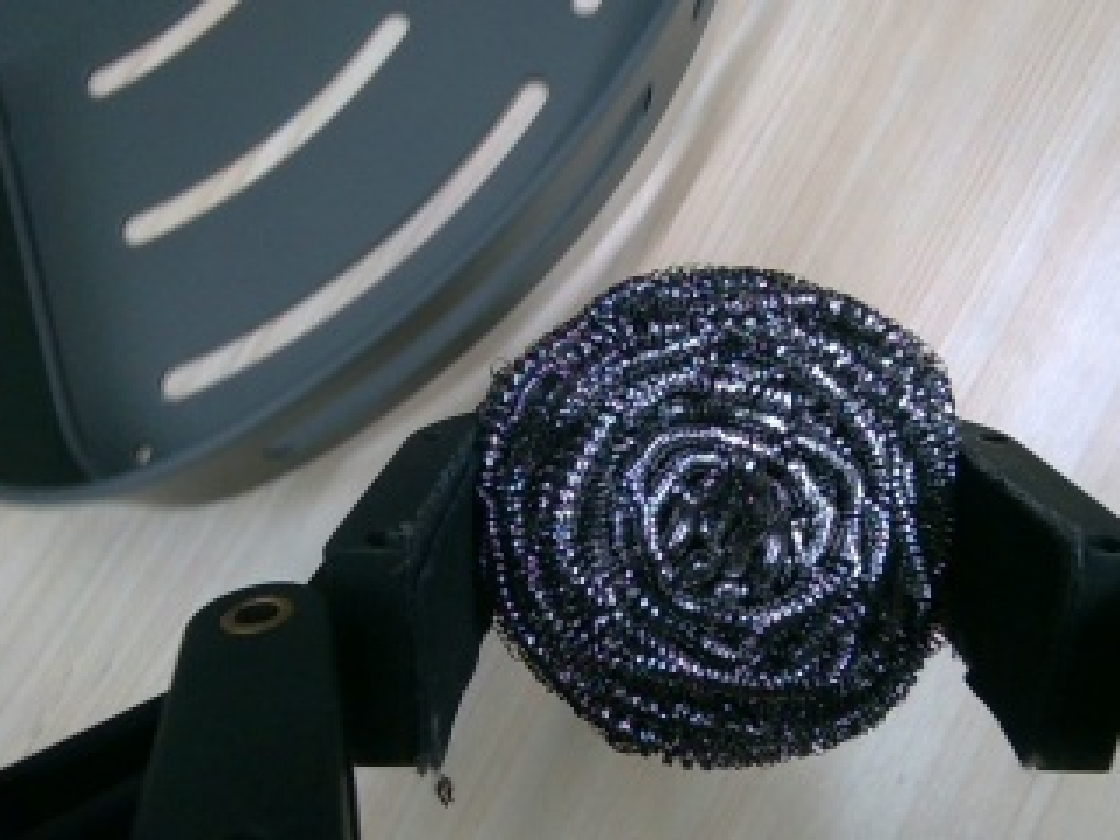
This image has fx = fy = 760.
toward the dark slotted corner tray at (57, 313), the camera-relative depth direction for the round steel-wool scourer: farther
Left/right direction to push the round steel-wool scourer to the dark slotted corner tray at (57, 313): left.
